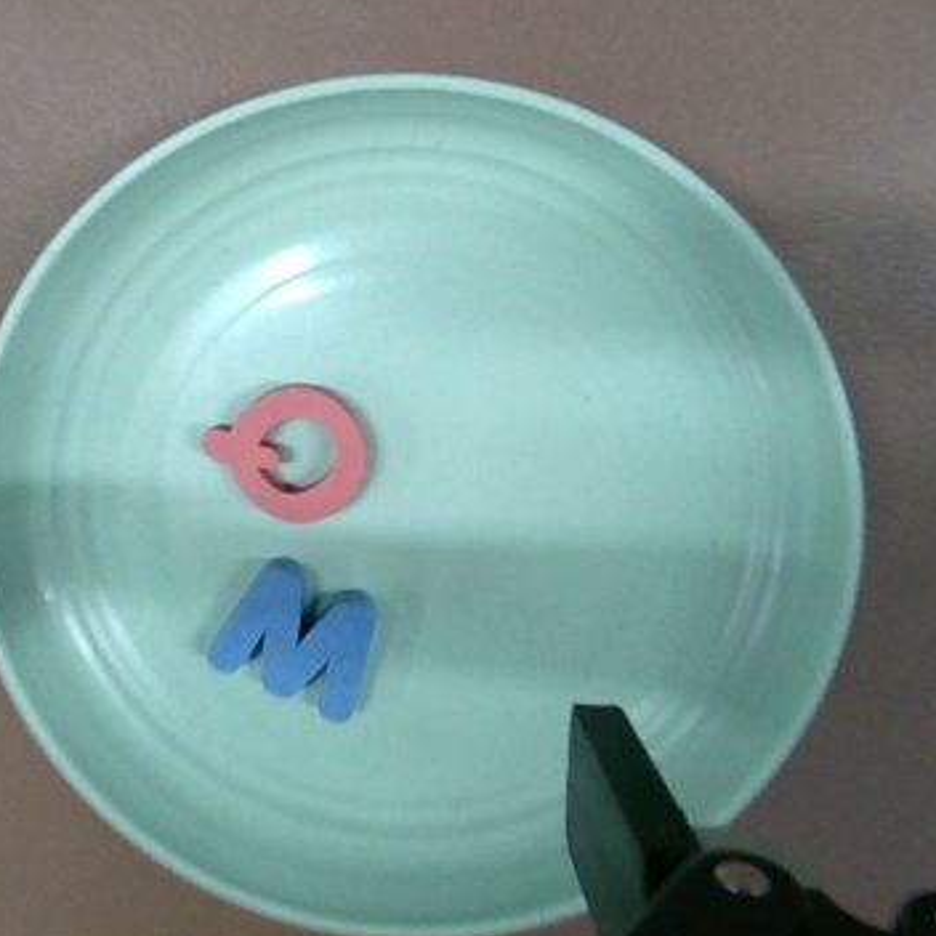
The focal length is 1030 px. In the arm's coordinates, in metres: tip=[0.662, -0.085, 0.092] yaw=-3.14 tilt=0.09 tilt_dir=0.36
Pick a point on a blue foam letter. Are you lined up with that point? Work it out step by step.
Blue foam letter: at (333, 652)
Where the gripper would land: (320, 574)
Offset right in the picture ~ 0.004 m
Offset up in the picture ~ -0.018 m
Picture right, in the arm's axes = (cos(yaw), sin(yaw)) = (cos(-3.14), sin(-3.14)) = (-1.000, -0.002)
Picture up, in the arm's axes = (-sin(yaw), cos(yaw)) = (0.002, -1.000)
Move = offset right * picture right + offset up * picture up = 0.004 * (-1.000, -0.002) + (-0.018) * (0.002, -1.000) = (-0.004, 0.018) m
Target = tip + move = (0.662, -0.085) + (-0.004, 0.018) = (0.658, -0.067) m
Distance to move = sqrt((-0.004)**2 + 0.018**2) = 0.018 m
Lined up (within 0.02 m)? 0.018 < 0.02, so yes
